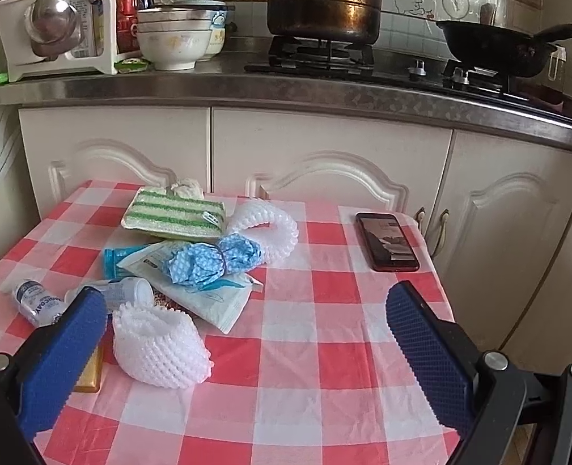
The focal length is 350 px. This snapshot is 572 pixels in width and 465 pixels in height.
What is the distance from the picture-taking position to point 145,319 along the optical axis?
274 mm

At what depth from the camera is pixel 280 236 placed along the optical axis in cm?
43.2

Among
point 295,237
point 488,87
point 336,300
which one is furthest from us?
point 488,87

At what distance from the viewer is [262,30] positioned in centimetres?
89.6

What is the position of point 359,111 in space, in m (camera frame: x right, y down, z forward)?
(0.120, -0.189, 0.520)

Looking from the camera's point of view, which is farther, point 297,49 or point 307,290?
point 297,49

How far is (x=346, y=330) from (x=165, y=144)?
415 millimetres

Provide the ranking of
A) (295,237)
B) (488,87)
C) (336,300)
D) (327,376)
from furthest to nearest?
(488,87)
(295,237)
(336,300)
(327,376)

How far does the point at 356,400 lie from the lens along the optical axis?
28.8cm

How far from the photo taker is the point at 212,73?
0.47 meters

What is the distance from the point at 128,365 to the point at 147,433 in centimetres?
6.3

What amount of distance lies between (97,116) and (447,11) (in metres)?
1.04

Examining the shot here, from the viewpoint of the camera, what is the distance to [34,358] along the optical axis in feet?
0.21

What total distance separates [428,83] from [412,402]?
498mm

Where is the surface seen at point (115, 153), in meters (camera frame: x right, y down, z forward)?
(-0.305, -0.138, 0.557)

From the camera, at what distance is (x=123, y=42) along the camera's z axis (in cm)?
55.8

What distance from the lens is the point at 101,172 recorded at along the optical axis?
1.890 ft

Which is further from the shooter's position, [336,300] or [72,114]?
[72,114]

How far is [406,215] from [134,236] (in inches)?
18.57

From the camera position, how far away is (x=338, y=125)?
0.54 metres

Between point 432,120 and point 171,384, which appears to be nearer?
point 171,384

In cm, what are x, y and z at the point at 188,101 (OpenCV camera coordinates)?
(-15.4, -20.8, 50.9)

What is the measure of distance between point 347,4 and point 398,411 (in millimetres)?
660
